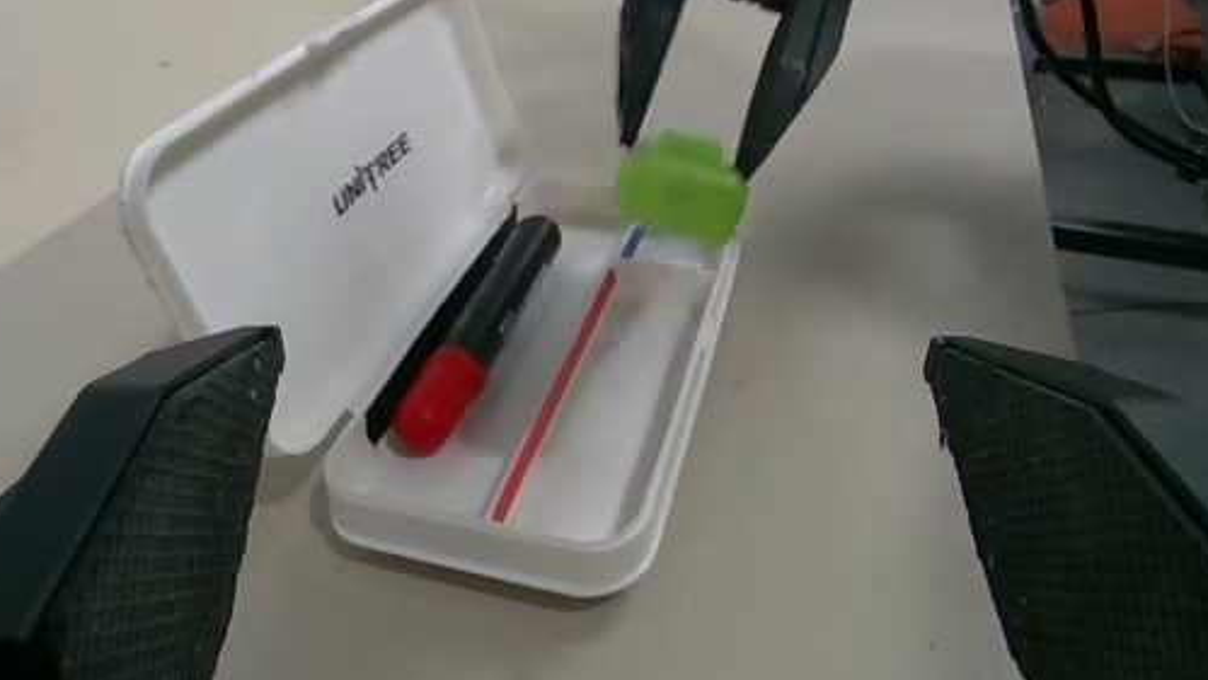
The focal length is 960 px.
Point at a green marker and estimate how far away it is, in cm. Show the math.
Location: (679, 182)
Edges: (621, 170), (746, 198)
Size in pixels = √((746 − 621)² + (198 − 170)²) = 128 px
Actual size ≈ 3.1 cm
Depth = focal length × actual size ÷ size in pixels = 960 × 3.1 ÷ 128 = 23.2 cm
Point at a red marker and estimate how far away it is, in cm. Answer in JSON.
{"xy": [453, 376], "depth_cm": 23.9}
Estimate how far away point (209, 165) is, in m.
0.196
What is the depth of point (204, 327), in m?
0.188
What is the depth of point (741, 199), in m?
0.231
